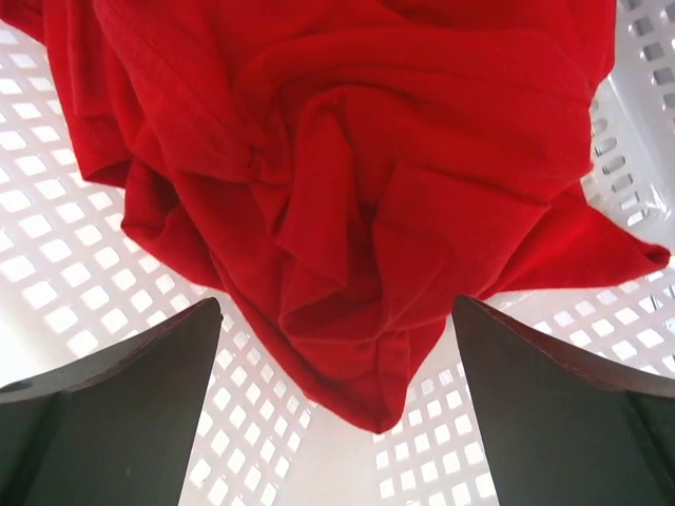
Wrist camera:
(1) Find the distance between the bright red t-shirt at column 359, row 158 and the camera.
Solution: About 14.0 centimeters.
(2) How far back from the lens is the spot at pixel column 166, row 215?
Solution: About 16.9 centimeters.
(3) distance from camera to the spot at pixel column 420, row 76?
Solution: About 12.6 centimeters.
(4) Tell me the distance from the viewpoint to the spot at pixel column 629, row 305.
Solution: About 18.1 centimeters.
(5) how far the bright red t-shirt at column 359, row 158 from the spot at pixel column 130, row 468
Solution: About 10.8 centimeters.
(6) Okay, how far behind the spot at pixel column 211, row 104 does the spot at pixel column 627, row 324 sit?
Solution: About 4.4 centimeters.
